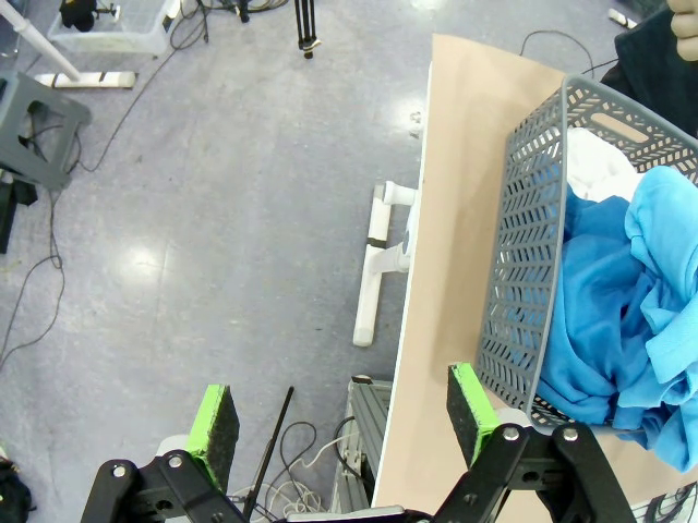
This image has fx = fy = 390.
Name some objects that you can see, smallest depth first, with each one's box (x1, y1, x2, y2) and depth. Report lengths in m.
1. gray plastic laundry basket: [477, 75, 698, 429], 0.316 m
2. white cloth: [566, 127, 642, 202], 0.348 m
3. black tripod: [294, 0, 320, 59], 1.070 m
4. clear plastic bin: [47, 0, 180, 56], 1.194 m

